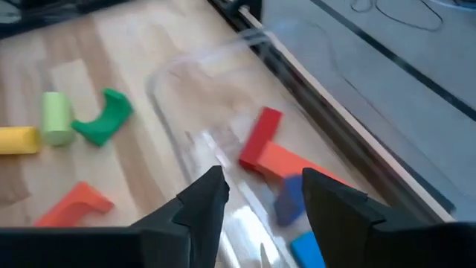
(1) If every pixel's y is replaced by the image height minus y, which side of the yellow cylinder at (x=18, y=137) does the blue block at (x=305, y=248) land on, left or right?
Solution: right
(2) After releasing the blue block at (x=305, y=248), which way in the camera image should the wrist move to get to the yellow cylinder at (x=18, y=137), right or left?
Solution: left
